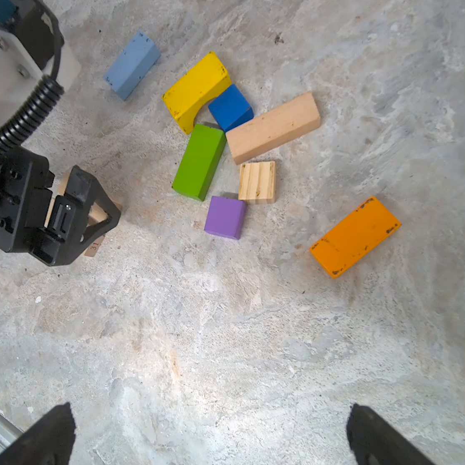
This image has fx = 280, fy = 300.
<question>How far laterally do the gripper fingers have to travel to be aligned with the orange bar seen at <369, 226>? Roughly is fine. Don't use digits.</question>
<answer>Twelve centimetres right.</answer>
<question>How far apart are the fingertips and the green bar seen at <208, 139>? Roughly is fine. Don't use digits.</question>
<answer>Twenty-two centimetres.</answer>
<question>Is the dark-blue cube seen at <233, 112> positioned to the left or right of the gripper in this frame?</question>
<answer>Right.</answer>
